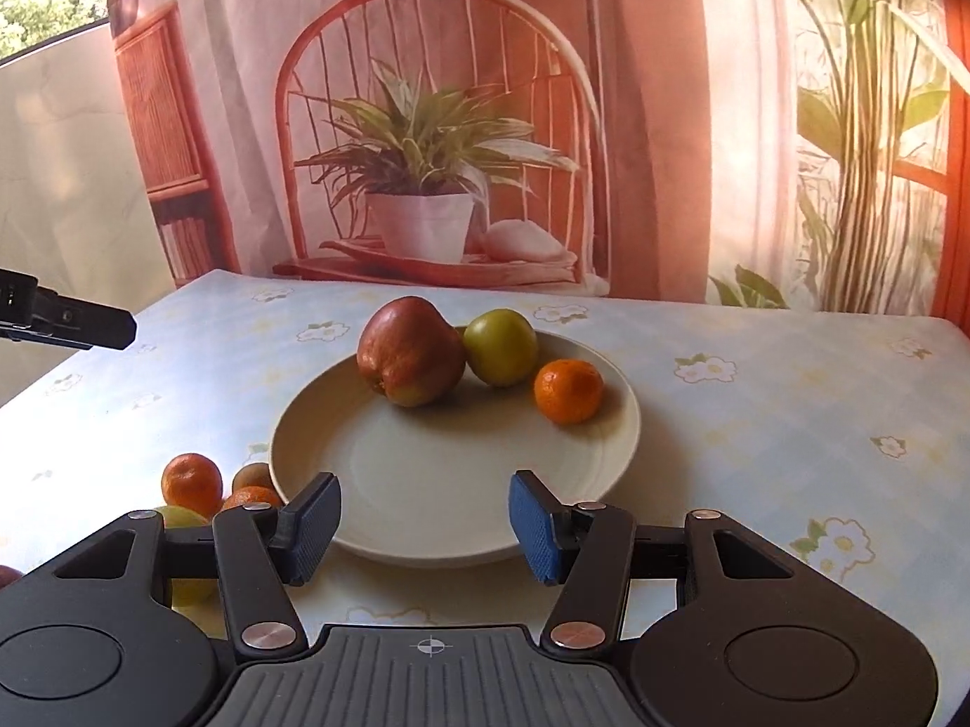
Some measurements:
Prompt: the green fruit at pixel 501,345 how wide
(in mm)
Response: 42 mm

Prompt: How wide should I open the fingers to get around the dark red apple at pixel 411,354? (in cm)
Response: 6.3 cm

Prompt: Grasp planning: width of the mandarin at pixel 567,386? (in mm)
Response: 38 mm

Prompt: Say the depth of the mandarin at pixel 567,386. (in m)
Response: 0.272 m

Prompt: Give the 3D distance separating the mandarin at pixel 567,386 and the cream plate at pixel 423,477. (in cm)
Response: 9.0 cm

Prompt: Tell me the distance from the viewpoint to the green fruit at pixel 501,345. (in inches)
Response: 12.1 in

